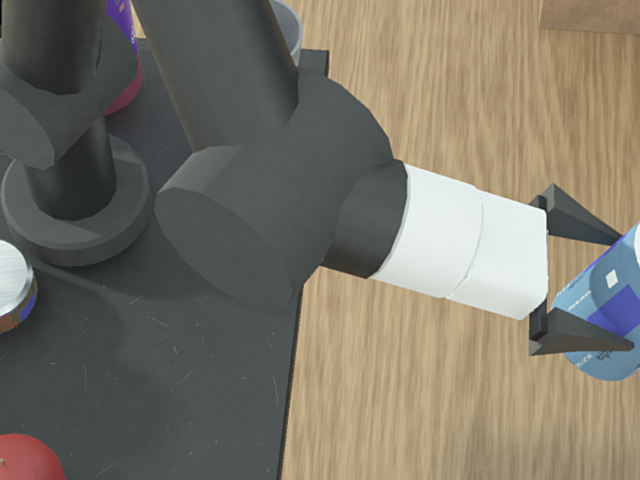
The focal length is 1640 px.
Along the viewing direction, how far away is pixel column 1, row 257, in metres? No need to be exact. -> roughly 1.4 m
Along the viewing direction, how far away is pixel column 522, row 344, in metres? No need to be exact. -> roughly 2.2 m
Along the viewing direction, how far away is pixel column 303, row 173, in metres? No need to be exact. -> roughly 0.9 m
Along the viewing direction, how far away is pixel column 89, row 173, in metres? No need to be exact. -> roughly 1.4 m
